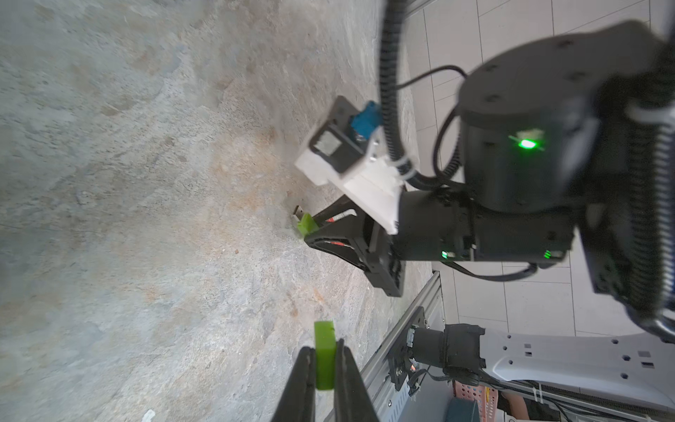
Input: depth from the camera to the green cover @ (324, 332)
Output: The green cover @ (324, 332) sits about 0.099 meters away.
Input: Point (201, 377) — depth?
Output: Estimated at 0.173 meters.
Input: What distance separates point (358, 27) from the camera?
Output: Point (358, 27) sits about 0.417 meters away.
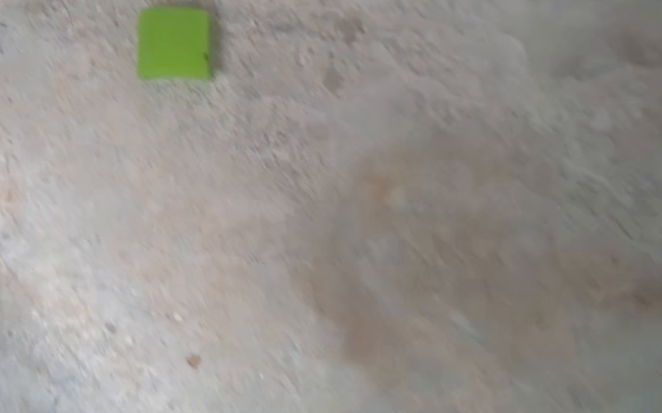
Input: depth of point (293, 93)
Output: Point (293, 93) sits about 0.147 meters away.
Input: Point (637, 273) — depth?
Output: Estimated at 0.165 meters.
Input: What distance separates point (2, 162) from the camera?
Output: Point (2, 162) sits about 0.143 meters away.
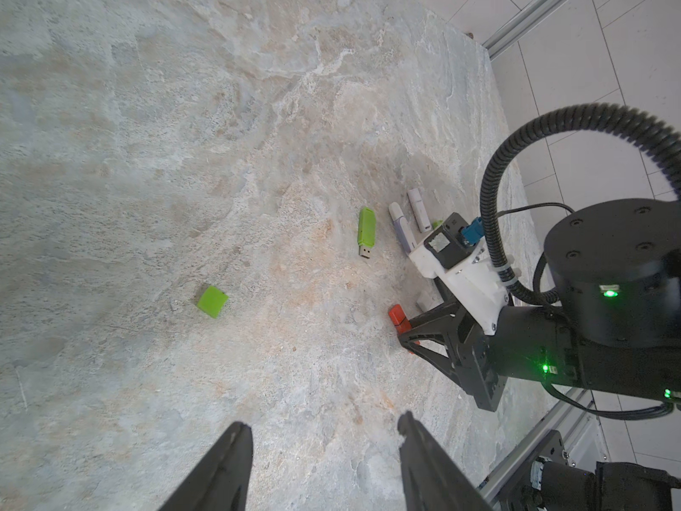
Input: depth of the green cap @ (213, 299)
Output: The green cap @ (213, 299) sits about 0.205 meters away.
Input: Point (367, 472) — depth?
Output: Estimated at 0.257 meters.
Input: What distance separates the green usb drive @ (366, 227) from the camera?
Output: The green usb drive @ (366, 227) sits about 0.315 meters away.
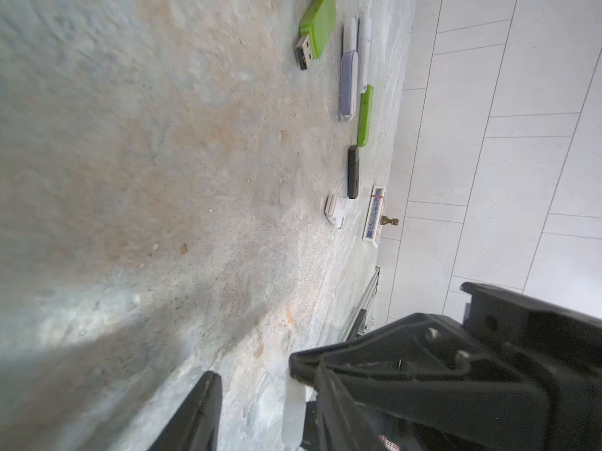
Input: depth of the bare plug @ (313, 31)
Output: The bare plug @ (313, 31) sits about 0.142 meters away.
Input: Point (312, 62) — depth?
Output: Estimated at 0.149 meters.
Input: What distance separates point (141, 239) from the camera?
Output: Point (141, 239) sits about 0.068 meters away.
